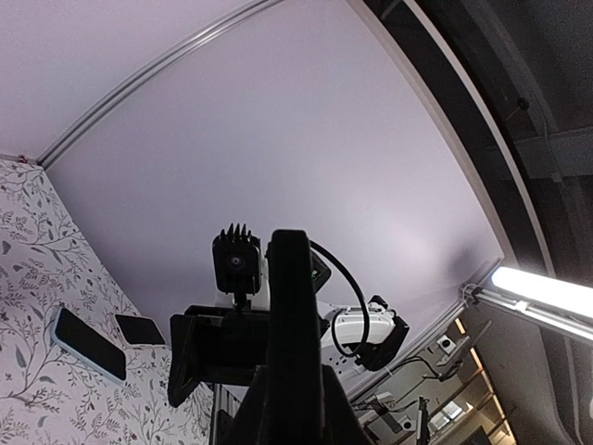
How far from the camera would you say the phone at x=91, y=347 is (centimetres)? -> Approx. 40.0 cm
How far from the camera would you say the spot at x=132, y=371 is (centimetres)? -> Approx. 47.5 cm
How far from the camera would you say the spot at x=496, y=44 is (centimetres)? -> Approx. 169.9 cm
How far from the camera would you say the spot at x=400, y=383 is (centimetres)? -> Approx. 349.4 cm
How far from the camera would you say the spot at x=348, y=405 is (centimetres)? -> Approx. 6.8 cm
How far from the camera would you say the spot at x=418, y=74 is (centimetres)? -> Approx. 231.8 cm
